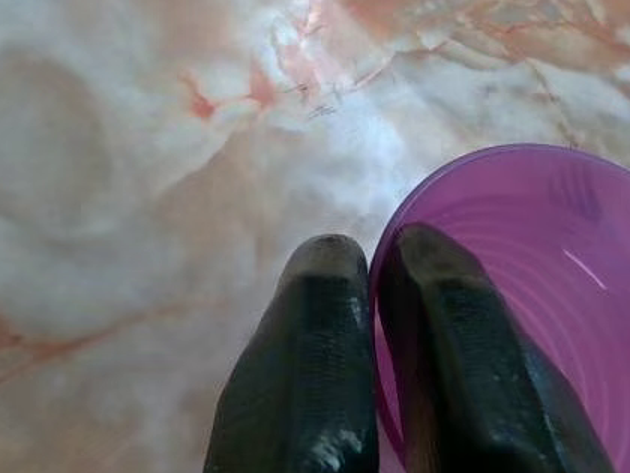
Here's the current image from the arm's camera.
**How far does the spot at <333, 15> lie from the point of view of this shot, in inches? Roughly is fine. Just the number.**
10

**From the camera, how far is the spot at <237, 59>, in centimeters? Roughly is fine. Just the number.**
23

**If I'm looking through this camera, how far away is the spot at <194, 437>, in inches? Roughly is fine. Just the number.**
6

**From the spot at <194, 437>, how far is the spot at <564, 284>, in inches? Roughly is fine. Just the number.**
4

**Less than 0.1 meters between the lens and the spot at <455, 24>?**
nope

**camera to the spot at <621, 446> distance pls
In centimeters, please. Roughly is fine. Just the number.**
14

